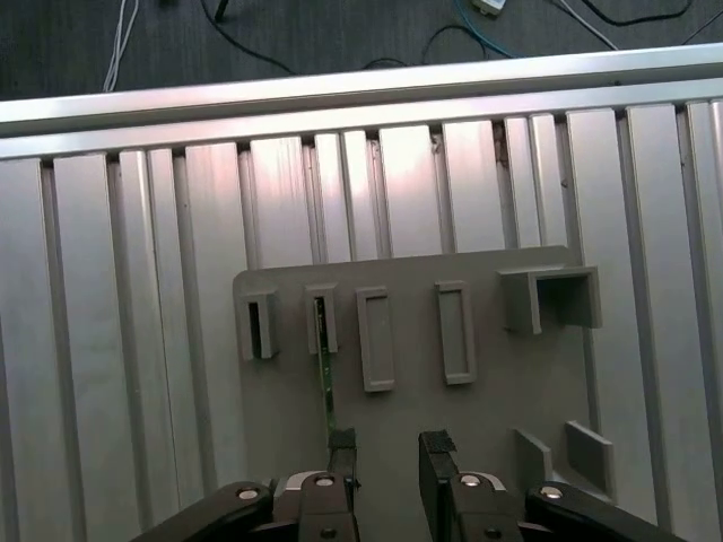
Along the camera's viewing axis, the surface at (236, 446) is 269 millimetres out.
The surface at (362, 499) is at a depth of 264 millimetres.
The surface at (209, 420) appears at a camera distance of 270 millimetres.
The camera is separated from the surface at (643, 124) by 282 millimetres.
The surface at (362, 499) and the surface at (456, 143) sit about 223 millimetres from each other.
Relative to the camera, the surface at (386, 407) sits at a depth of 265 millimetres.
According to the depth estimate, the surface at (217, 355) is 270 millimetres from the camera.
